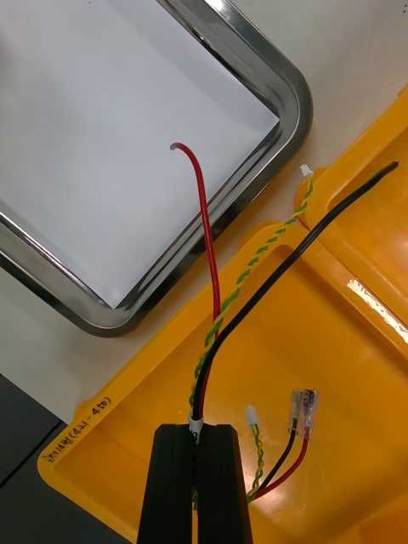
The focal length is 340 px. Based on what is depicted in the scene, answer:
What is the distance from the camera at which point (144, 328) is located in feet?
1.034

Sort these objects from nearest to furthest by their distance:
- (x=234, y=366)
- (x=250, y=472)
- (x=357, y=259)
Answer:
(x=357, y=259) < (x=234, y=366) < (x=250, y=472)

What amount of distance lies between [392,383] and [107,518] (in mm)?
293

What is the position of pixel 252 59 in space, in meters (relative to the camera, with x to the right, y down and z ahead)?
(0.038, -0.145, 0.227)

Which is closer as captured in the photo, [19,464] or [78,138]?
[78,138]

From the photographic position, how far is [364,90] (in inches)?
9.82

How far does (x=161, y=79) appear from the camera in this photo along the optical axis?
253 mm

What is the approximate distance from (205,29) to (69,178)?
0.153m

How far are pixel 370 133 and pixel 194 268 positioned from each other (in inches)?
6.44

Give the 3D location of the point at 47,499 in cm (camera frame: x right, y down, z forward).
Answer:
(-23.9, 36.3, 52.9)

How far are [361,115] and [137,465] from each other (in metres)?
0.390

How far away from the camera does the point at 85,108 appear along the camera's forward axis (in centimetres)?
26.2

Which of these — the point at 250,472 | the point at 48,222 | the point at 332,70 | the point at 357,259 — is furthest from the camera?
the point at 250,472

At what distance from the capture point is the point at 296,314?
0.987ft

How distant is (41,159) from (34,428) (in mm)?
464

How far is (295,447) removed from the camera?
343 mm

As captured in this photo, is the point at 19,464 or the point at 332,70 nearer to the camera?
the point at 332,70

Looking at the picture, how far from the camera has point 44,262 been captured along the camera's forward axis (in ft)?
0.962

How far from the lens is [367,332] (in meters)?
0.302

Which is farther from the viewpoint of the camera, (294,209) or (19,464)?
(19,464)

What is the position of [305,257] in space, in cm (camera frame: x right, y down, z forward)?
(7.2, -1.0, 22.3)

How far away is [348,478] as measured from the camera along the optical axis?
35.0 centimetres

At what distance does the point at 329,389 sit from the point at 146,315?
190mm
